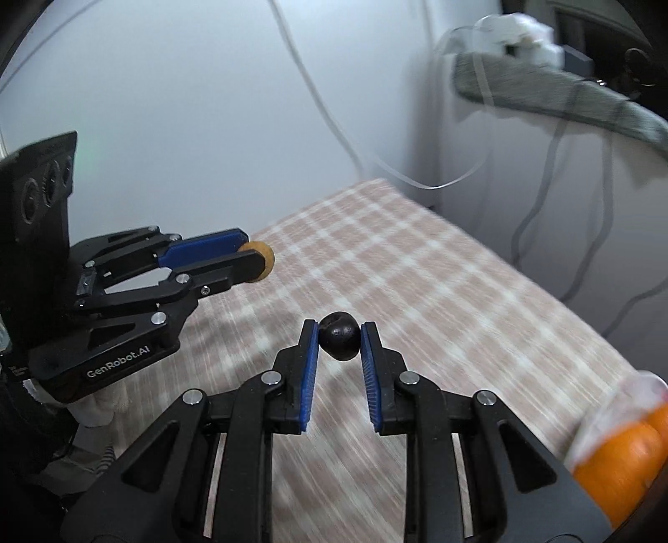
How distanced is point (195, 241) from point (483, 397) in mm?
159

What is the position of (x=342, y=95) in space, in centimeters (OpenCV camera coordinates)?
(0.9, -22.5, 29.0)

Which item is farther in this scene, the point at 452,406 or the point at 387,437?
the point at 387,437

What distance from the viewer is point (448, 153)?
0.416 m

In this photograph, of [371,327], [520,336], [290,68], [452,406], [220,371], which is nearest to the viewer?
[452,406]

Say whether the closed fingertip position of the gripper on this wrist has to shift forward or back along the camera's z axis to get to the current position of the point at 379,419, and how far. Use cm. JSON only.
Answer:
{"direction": "back", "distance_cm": 6.3}

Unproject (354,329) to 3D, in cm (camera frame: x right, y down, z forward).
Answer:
(0.9, 3.2, 12.3)

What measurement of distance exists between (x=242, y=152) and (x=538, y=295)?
351 mm

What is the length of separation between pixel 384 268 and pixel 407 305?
0.048m

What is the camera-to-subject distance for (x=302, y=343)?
0.101m

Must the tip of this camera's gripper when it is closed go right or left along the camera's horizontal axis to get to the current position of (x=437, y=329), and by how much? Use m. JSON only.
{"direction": "right", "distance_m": 0.080}

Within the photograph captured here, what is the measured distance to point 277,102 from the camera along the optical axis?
0.256m

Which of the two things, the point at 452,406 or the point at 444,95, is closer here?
the point at 452,406

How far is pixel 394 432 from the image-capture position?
0.215 ft

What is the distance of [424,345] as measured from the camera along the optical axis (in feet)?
0.604

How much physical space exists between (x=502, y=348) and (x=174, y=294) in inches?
8.62

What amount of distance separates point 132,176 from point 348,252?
0.264 meters

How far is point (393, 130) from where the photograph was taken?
1.189 ft

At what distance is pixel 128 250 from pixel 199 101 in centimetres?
19.2

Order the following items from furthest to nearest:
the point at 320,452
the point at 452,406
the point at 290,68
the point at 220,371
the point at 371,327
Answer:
1. the point at 290,68
2. the point at 220,371
3. the point at 320,452
4. the point at 371,327
5. the point at 452,406

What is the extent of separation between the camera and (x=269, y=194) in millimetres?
321

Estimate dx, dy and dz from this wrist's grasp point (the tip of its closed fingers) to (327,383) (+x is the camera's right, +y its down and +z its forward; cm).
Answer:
(-0.8, 5.2, 4.9)

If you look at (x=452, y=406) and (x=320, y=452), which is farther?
(x=320, y=452)

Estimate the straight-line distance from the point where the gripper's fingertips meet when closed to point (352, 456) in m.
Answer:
0.091

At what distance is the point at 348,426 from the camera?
0.152 meters

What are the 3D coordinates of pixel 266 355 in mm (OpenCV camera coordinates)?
(-59, 77, 202)

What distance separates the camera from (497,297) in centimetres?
19.5
